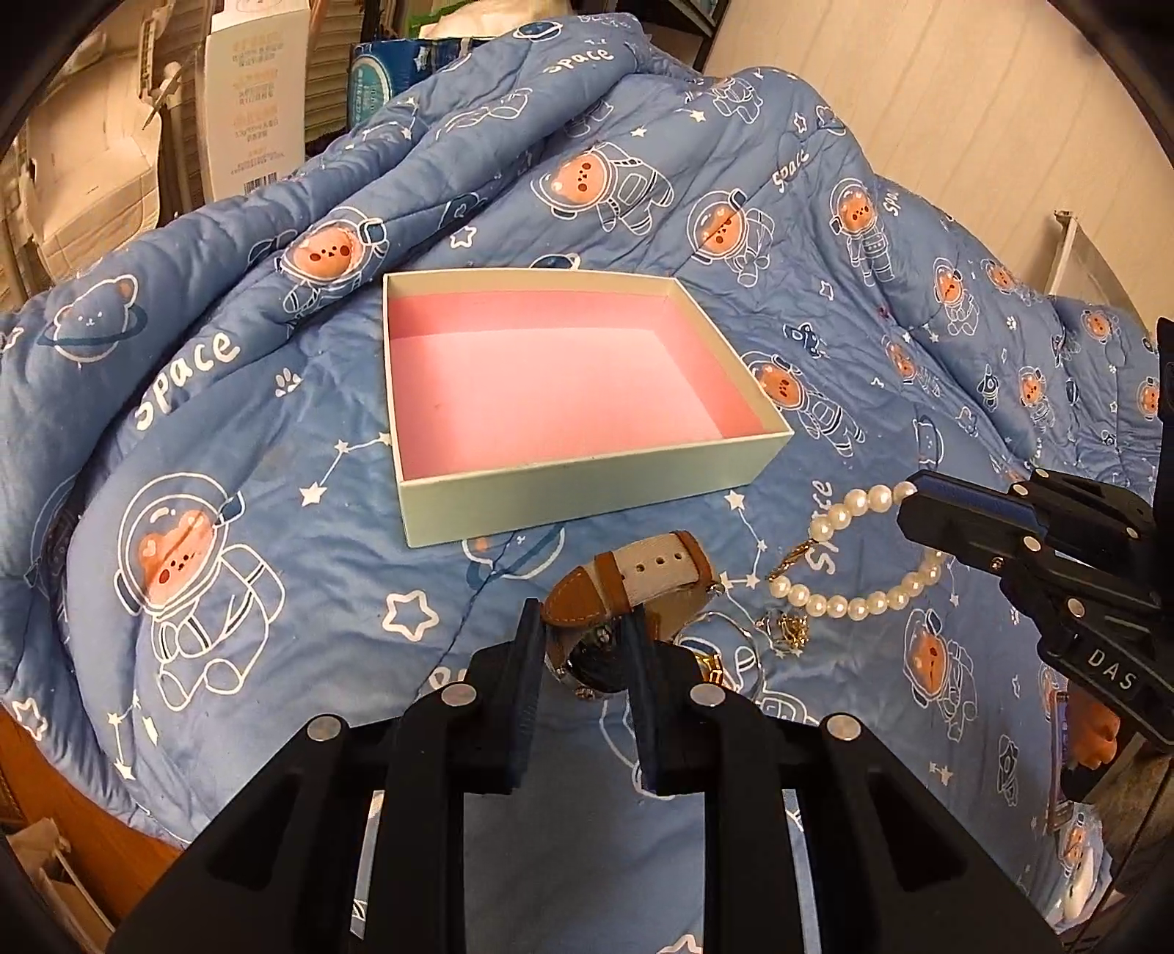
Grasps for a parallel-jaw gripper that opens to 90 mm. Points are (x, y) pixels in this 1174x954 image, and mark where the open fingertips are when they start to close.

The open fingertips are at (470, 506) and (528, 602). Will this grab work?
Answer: No

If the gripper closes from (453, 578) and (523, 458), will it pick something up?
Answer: Yes

